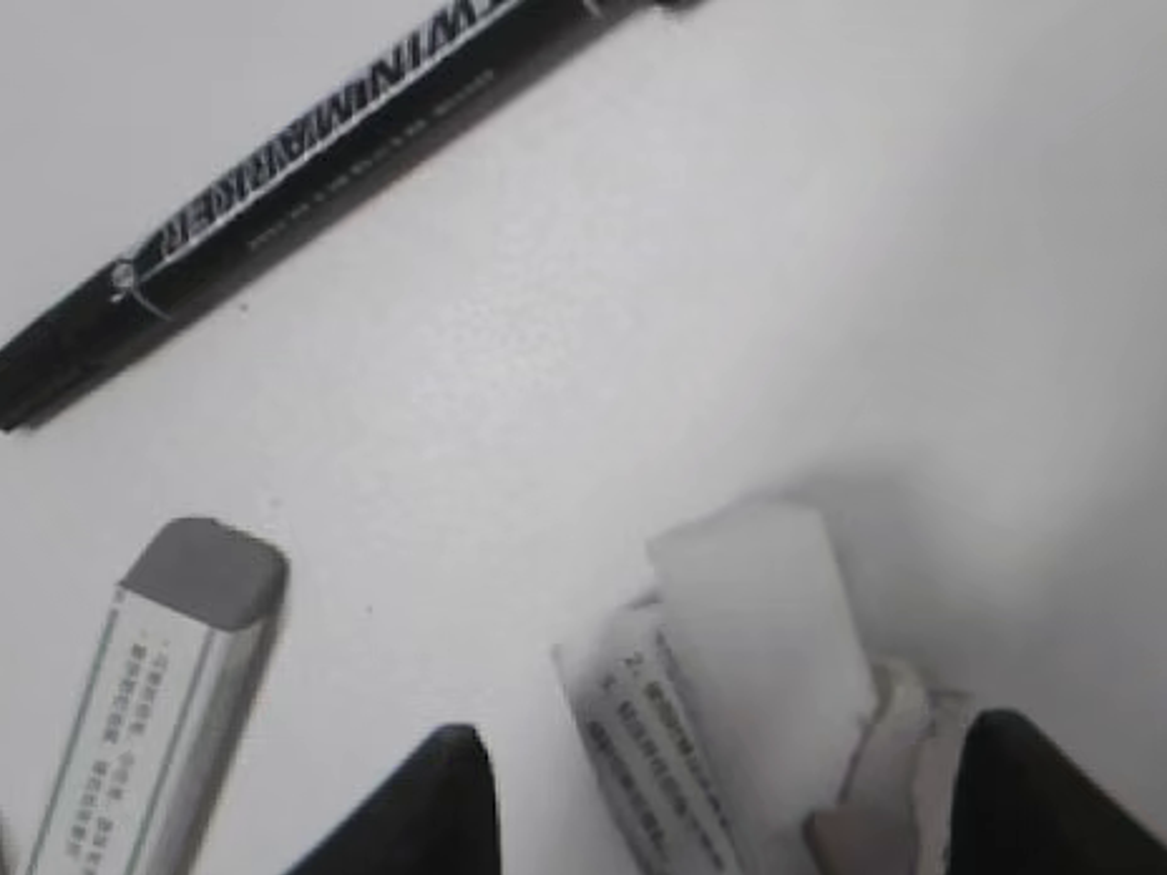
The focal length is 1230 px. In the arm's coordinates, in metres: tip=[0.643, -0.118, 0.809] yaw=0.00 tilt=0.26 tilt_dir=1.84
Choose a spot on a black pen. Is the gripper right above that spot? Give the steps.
Black pen: pixel (446, 74)
Going straight down, the gripper lands at: (727, 815)
Error right in the image ≈ -0.032 m
Error up in the image ≈ 0.075 m
Image right, in the arm's axes = (cos(yaw), sin(yaw)) = (cos(0.00), sin(0.00)) = (1.000, 0.000)
Image up, in the arm's axes = (-sin(yaw), cos(yaw)) = (0.000, 1.000)
Move = error right × image right + error up × image up = -0.032 × (1.000, 0.000) + 0.075 × (0.000, 1.000) = (-0.032, 0.075) m
Target = tip + move = (0.643, -0.118) + (-0.032, 0.075) = (0.611, -0.043) m
Length of the move = √((-0.032)² + 0.075²) = 0.082 m
Lined up (within 0.02 m)? 0.082 ≥ 0.02, so no
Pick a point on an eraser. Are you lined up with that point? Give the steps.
Eraser: pixel (194, 609)
Going straight down, the gripper lands at: (727, 815)
Error right in the image ≈ -0.065 m
Error up in the image ≈ 0.014 m
Image right, in the arm's axes = (cos(yaw), sin(yaw)) = (cos(0.00), sin(0.00)) = (1.000, 0.000)
Image up, in the arm's axes = (-sin(yaw), cos(yaw)) = (0.000, 1.000)
Move = error right × image right + error up × image up = -0.065 × (1.000, 0.000) + 0.014 × (0.000, 1.000) = (-0.065, 0.014) m
Target = tip + move = (0.643, -0.118) + (-0.065, 0.014) = (0.578, -0.104) m
Length of the move = √((-0.065)² + 0.014²) = 0.066 m
Lined up (within 0.02 m)? 0.066 ≥ 0.02, so no
